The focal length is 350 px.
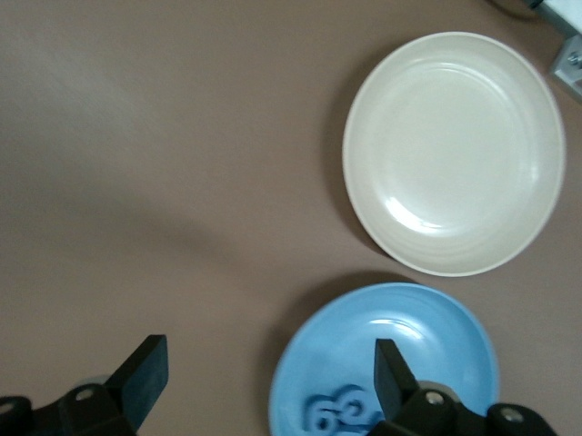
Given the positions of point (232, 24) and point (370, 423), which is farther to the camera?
point (370, 423)

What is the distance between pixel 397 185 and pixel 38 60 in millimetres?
292

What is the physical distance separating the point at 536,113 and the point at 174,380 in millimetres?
385

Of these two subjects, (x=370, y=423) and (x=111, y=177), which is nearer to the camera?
(x=111, y=177)

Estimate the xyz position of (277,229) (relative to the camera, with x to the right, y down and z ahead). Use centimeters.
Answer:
(-1.3, 0.6, 29.2)

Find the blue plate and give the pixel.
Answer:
(399,345)

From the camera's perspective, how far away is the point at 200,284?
28.4 cm

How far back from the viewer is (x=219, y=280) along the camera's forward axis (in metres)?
0.29

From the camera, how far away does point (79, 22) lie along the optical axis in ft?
0.84

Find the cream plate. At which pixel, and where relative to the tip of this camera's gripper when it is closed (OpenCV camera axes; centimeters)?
(454, 153), offset (15.3, -12.4, 14.8)

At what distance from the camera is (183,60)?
0.887 ft

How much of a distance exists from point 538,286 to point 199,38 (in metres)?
0.38

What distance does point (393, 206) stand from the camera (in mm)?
306

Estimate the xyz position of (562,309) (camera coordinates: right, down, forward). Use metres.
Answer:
(0.268, 0.087, 0.349)

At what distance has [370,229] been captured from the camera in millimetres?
289

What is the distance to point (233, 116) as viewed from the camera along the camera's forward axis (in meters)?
0.28

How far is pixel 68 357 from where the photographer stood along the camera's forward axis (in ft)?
0.88

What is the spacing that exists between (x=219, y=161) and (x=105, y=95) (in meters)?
0.10

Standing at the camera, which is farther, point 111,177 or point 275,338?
point 275,338
